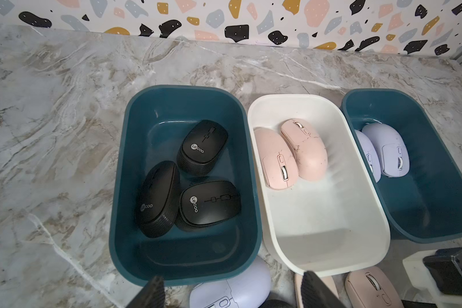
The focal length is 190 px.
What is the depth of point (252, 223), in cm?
24.0
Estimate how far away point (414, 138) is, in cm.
35.3
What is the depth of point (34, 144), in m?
0.285
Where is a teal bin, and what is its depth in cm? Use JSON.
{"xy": [191, 258], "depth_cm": 25.7}
